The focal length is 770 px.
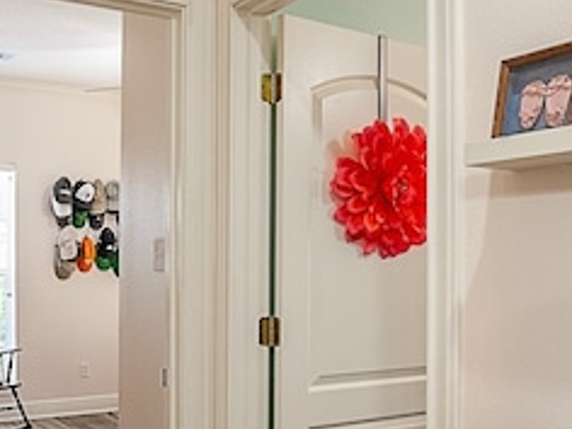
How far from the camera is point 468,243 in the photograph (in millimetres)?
1452

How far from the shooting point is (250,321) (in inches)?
87.6

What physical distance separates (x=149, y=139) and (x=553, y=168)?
1738 millimetres

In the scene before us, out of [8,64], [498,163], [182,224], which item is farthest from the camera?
[8,64]

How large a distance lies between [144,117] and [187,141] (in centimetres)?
65

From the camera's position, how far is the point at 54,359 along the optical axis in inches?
246

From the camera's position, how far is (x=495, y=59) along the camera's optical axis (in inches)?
56.4

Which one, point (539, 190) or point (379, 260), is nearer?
point (539, 190)

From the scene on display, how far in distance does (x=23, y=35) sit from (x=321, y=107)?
3.17 metres

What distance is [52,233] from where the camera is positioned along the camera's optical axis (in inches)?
251

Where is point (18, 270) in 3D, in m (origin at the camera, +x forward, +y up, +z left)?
(6.17, -0.46, 2.17)

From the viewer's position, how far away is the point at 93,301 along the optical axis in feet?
21.3

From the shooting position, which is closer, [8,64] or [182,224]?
[182,224]

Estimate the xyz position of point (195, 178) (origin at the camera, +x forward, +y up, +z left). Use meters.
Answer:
(2.25, 0.10, 0.26)

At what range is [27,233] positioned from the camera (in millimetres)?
6257

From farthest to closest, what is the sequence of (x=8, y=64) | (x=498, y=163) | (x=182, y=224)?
(x=8, y=64) → (x=182, y=224) → (x=498, y=163)

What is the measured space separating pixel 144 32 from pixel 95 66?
3.05 m

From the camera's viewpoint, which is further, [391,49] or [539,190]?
[391,49]

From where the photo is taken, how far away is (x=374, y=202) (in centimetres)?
242

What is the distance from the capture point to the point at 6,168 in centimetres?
617

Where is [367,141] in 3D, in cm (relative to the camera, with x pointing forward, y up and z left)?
(245, 22, -25)

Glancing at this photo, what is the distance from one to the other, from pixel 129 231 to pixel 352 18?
1.14 m

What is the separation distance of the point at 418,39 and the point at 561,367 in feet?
6.37
